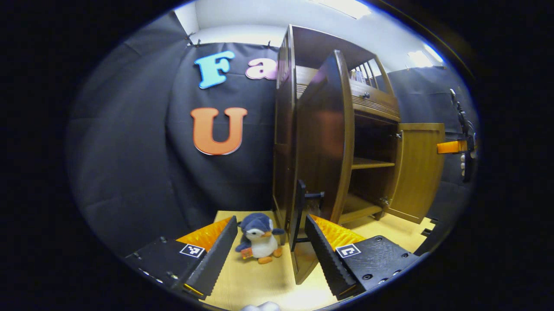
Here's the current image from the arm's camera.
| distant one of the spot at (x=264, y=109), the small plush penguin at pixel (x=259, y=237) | spot at (x=264, y=109) |
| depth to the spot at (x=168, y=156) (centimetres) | 59.1 |
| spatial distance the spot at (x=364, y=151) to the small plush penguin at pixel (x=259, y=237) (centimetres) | 75.2 |
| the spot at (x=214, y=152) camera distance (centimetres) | 69.0 |
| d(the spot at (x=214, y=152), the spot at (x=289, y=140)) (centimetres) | 47.1 |
